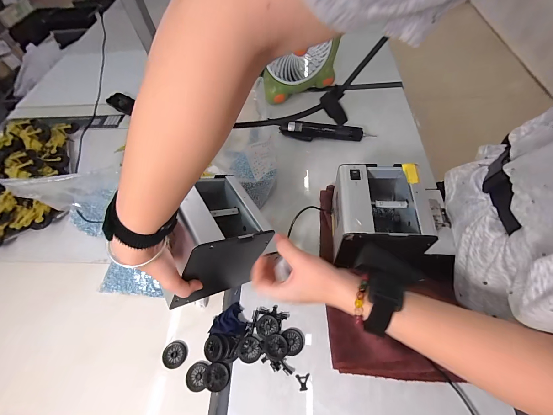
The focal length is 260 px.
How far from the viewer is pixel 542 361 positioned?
225 millimetres

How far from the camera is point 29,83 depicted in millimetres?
1054

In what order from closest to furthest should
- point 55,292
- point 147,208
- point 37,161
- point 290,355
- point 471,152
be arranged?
point 147,208 < point 290,355 < point 55,292 < point 37,161 < point 471,152

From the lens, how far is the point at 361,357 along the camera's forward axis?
389 millimetres

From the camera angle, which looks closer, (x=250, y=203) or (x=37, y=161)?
(x=250, y=203)

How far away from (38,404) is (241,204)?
0.443m

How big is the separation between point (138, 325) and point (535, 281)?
1.831 ft

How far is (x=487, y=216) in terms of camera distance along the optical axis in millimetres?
328

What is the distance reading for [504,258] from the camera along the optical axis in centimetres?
31.5

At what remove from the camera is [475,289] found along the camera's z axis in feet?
1.112

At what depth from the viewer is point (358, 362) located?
38.7 cm

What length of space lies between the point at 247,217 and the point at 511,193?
331 millimetres

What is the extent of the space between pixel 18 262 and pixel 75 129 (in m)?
0.360

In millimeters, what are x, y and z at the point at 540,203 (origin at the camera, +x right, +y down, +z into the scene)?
(278, -5, 274)

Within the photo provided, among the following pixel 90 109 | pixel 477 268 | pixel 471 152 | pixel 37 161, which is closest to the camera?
pixel 477 268

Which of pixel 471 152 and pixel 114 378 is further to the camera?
pixel 471 152

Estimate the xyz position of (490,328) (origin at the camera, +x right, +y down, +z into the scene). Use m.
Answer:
(0.206, 0.117, 0.251)

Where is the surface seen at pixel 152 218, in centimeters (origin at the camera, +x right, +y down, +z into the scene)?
(-11.0, 1.0, 23.1)

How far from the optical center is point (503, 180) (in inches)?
12.96

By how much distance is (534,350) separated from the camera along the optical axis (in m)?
0.233

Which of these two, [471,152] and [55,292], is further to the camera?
[471,152]

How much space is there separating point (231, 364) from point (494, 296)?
38.0 centimetres

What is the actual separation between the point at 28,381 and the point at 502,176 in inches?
30.20
